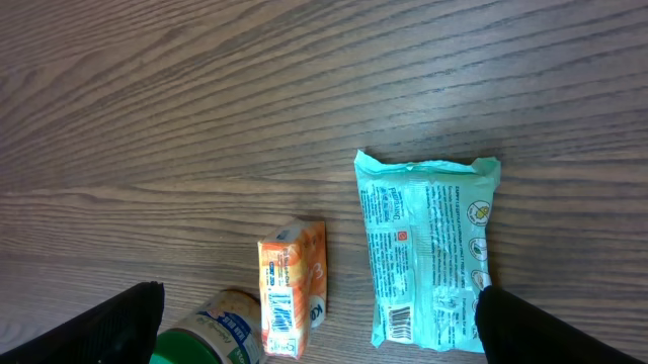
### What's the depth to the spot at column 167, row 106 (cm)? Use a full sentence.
The estimated depth of the spot at column 167, row 106 from the camera is 26.5 centimeters.

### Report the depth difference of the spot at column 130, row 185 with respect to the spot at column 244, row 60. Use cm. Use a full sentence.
From the viewpoint, the spot at column 130, row 185 is farther than the spot at column 244, row 60 by approximately 6.1 centimeters.

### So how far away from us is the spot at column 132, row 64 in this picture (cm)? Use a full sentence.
Relative to the camera, the spot at column 132, row 64 sits at a depth of 27.1 centimeters.

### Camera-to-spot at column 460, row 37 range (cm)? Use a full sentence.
The estimated depth of the spot at column 460, row 37 from the camera is 18.2 centimeters.

